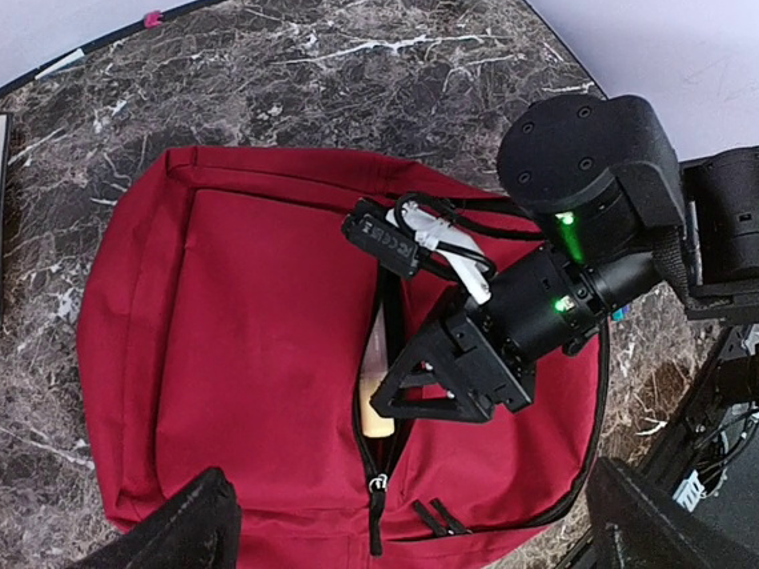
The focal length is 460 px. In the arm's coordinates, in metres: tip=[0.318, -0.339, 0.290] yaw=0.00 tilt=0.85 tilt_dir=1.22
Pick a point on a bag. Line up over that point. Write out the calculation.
Bag: at (232, 301)
Where the gripper would land: (301, 443)
Error right in the image: about -0.050 m
Error up in the image: about 0.095 m
Image right, in the arm's axes = (cos(yaw), sin(yaw)) = (cos(0.00), sin(0.00)) = (1.000, 0.000)
Image up, in the arm's axes = (-sin(yaw), cos(yaw)) = (0.000, 1.000)
Move = error right * image right + error up * image up = -0.050 * (1.000, 0.000) + 0.095 * (0.000, 1.000) = (-0.050, 0.095) m
New position = tip + move = (0.318, -0.339) + (-0.050, 0.095) = (0.268, -0.244) m
Distance to move = sqrt((-0.050)^2 + 0.095^2) = 0.107 m
Already lined up (within 0.02 m)? 0.107 >= 0.02, so no
